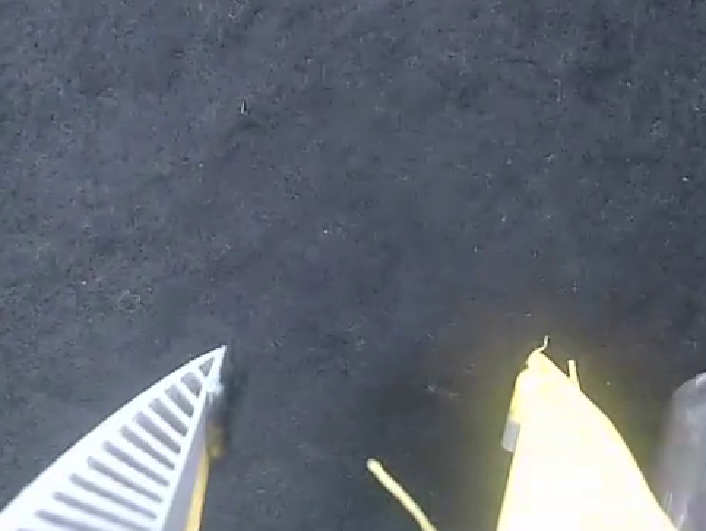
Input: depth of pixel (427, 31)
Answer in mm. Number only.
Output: 199
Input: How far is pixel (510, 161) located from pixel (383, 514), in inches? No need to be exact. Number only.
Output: 5
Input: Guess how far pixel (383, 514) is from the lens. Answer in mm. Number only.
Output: 209
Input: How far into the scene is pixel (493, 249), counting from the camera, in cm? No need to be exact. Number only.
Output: 21
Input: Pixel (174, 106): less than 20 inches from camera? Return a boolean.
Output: True
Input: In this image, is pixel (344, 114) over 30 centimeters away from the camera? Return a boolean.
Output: False
